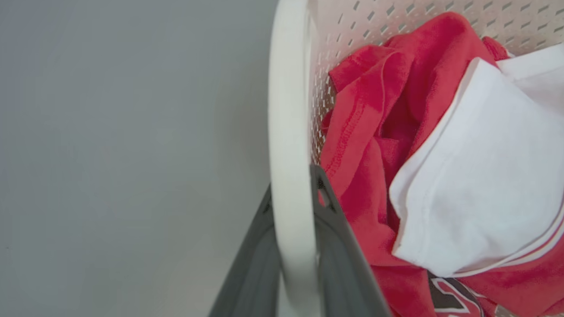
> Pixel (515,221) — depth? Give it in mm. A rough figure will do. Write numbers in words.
One hundred thirty millimetres
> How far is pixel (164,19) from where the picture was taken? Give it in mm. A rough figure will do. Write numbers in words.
Two hundred four millimetres
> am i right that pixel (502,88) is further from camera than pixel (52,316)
No
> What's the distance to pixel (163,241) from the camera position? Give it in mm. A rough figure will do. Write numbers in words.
One hundred eighty-two millimetres
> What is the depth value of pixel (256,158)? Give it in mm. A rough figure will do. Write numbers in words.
One hundred ninety-two millimetres
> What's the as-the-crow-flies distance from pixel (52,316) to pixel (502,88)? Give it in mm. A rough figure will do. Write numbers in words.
Three hundred four millimetres
